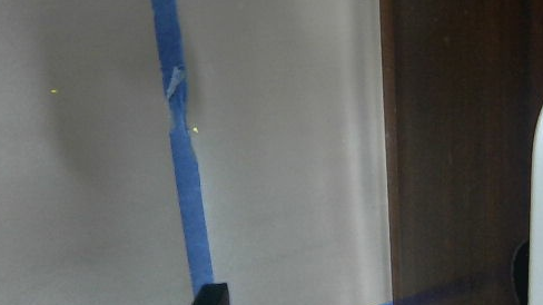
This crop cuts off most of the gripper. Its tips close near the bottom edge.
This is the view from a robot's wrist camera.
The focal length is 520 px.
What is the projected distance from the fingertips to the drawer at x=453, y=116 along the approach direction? Approx. 5.5 cm.
